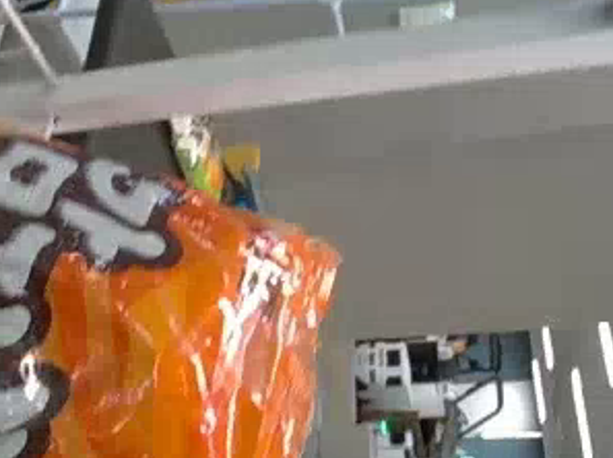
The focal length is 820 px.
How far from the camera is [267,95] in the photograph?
29.5cm

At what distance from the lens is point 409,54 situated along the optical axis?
279 mm

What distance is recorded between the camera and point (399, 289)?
2.12 m

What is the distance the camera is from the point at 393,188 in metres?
1.84

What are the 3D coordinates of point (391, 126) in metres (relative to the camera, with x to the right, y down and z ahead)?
(0.170, -0.211, 1.754)

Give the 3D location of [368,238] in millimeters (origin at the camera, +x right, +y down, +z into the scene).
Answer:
(140, 24, 1958)

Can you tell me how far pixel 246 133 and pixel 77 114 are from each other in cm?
150.5

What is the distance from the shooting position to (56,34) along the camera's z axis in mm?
1636

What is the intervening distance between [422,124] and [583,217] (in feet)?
1.49

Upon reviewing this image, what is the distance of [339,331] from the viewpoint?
7.436 feet

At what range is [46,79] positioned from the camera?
30.3 cm

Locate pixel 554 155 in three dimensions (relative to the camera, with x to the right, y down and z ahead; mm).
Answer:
(501, -147, 1765)

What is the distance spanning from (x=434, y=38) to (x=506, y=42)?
0.02 m

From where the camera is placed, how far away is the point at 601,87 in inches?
67.25

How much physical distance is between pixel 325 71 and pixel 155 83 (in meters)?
0.06

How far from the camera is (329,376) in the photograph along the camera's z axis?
6571 millimetres
